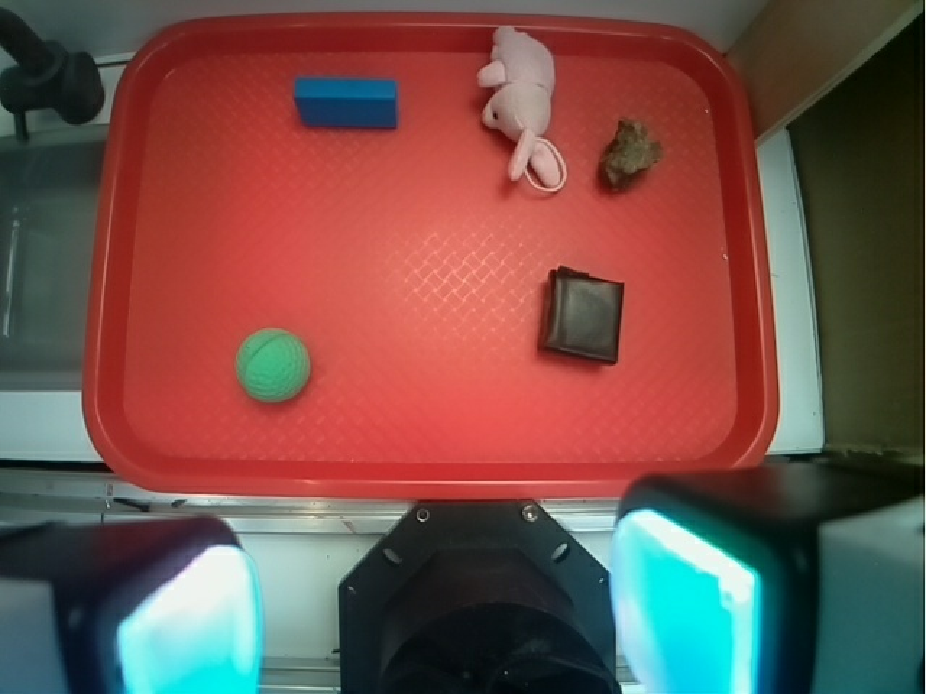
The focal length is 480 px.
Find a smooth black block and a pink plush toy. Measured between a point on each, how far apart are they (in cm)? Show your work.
Smooth black block: at (582, 314), depth ≈ 28.8 cm
Pink plush toy: at (520, 100), depth ≈ 29.5 cm
Gap in the image plane ≈ 14.0 cm
Depth gap = 29.5 - 28.8 = 0.7 cm
Distance = sqrt(gap in the image plane^2 + depth gap^2) = sqrt(14.0^2 + 0.7^2) = 14.0 cm
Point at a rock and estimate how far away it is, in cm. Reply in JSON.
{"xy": [633, 155], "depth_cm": 29.8}
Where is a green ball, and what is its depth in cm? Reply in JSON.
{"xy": [271, 365], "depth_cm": 26.6}
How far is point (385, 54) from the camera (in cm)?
31.7
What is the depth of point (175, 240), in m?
0.30
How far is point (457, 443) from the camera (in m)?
0.29
